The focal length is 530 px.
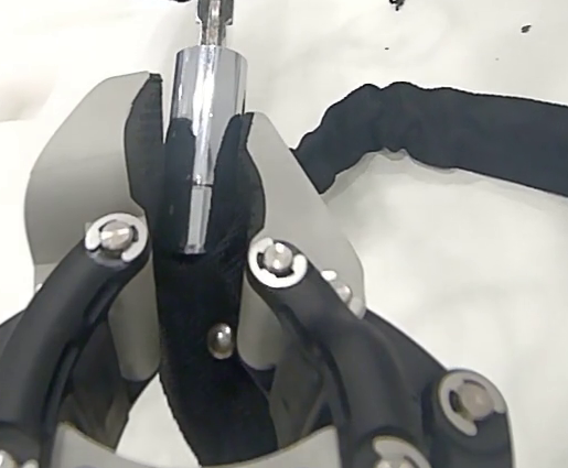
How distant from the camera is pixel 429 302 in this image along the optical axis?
201 millimetres

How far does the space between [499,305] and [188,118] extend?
13.0cm

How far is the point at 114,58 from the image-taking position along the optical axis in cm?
27.5

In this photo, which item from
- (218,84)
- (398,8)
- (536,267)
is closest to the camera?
(218,84)

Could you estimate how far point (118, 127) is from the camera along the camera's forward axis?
0.106 metres

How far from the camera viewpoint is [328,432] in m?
0.074

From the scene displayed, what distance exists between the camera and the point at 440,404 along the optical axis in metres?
0.082

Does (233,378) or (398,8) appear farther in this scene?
(398,8)

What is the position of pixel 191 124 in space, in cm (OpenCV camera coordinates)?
(-2.1, -2.5, 12.0)

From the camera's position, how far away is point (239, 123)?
0.123 m

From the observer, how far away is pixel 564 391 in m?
0.176

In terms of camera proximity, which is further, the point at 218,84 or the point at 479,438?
the point at 218,84

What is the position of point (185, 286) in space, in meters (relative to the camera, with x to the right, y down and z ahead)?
(-0.021, 0.011, 0.115)

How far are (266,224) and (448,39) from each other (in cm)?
23.5

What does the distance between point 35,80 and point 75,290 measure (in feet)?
0.820

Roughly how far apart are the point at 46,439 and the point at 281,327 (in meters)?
0.038

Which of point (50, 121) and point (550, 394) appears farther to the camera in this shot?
point (50, 121)

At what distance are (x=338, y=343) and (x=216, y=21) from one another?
0.087m

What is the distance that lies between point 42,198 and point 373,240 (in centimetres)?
14.6

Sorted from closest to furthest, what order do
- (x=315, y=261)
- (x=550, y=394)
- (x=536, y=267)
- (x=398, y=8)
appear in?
(x=315, y=261) < (x=550, y=394) < (x=536, y=267) < (x=398, y=8)

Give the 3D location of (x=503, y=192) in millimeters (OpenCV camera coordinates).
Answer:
(86, -17, 222)

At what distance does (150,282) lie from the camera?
9.2 cm

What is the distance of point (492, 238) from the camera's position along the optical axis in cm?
21.1
